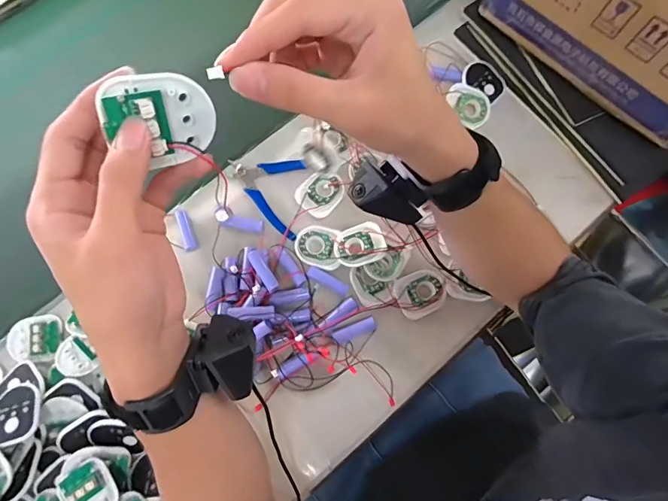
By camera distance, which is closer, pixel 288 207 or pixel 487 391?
pixel 288 207

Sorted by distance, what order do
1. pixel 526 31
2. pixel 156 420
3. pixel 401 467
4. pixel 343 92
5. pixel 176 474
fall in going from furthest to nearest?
1. pixel 401 467
2. pixel 526 31
3. pixel 176 474
4. pixel 156 420
5. pixel 343 92

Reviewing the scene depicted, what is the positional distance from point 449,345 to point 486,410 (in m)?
0.131

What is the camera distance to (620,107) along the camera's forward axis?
48.1 centimetres

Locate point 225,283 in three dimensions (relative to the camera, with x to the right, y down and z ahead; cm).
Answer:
(-12.4, 3.7, 48.1)

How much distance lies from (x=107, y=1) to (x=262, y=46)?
599 mm

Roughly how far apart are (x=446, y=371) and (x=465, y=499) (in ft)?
0.496

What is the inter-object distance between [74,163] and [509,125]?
1.684ft

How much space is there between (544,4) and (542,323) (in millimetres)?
349

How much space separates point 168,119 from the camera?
0.745 feet

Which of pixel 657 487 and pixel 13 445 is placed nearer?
pixel 657 487

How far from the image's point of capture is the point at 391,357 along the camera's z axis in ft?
1.541

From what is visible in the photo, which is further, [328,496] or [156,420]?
[328,496]

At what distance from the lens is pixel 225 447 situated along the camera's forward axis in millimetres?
349

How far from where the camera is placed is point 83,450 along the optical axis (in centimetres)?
41.0

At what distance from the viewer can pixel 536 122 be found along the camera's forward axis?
53.9cm

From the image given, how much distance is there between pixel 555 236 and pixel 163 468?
0.373 meters

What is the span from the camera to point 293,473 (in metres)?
0.435

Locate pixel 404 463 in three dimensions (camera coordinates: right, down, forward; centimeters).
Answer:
(9.1, 27.7, 54.6)

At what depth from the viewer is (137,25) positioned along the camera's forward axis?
65.2 centimetres

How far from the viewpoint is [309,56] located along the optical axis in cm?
25.8

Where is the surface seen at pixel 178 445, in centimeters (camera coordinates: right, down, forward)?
(-11.7, 14.7, 31.8)

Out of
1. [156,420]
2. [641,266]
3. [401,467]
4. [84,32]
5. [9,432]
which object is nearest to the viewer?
[156,420]
